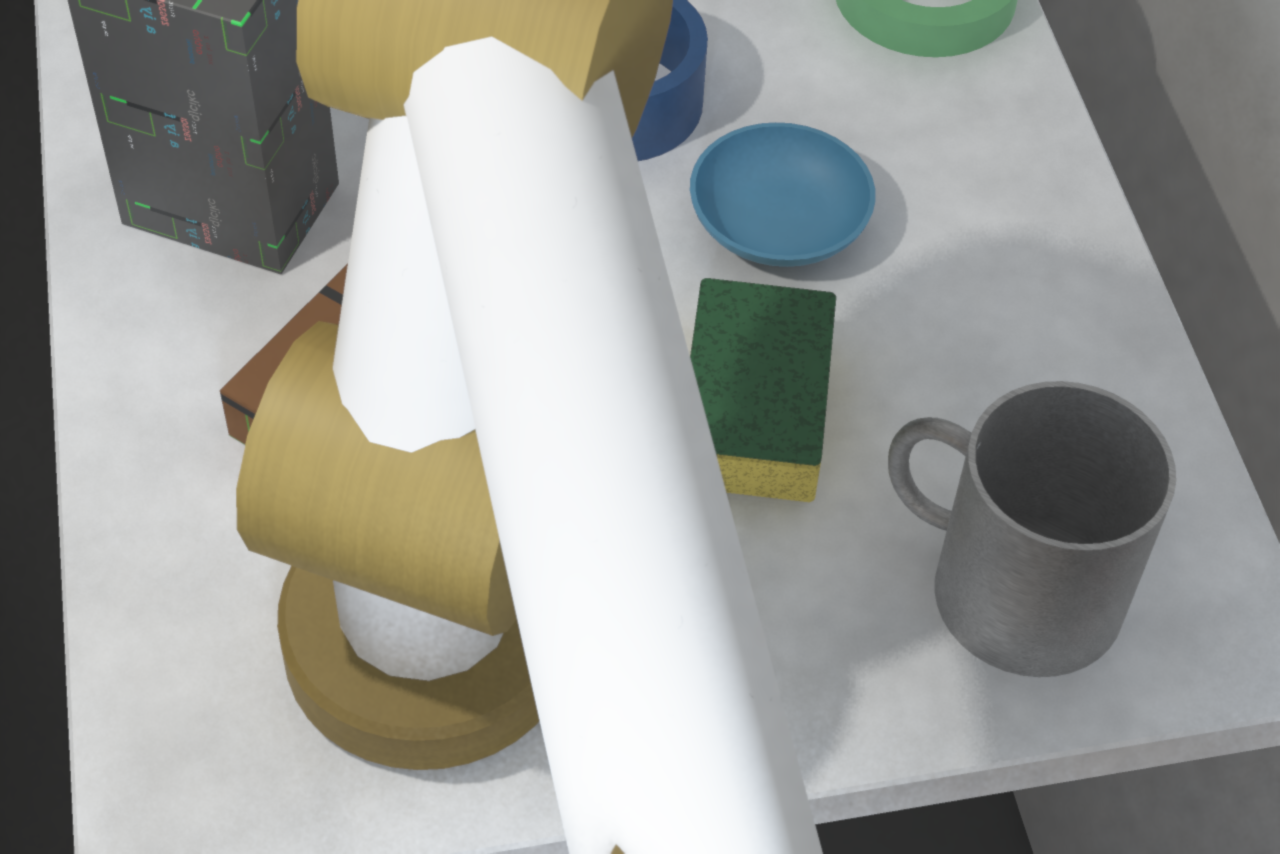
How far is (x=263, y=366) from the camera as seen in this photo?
1.039 meters

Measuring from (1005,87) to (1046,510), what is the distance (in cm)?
29.7

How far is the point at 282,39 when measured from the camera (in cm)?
103.1

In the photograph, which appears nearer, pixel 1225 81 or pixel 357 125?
pixel 357 125

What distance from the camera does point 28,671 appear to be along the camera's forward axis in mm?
1957

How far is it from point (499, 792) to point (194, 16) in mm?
378

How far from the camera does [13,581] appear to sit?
79.27 inches

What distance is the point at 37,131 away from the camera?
2.355 m

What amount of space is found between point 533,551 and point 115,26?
1.479 feet

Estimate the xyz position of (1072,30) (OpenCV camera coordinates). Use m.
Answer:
(0.302, -0.276, 1.511)

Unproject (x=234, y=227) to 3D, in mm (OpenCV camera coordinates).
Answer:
(-207, -102, 1105)

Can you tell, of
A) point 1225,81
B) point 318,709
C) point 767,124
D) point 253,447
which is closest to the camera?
point 253,447

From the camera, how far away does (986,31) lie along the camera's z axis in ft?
4.035

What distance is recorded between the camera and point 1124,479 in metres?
0.984

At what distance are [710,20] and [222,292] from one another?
1.086ft

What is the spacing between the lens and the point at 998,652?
985 mm

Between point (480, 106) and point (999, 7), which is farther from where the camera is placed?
point (999, 7)
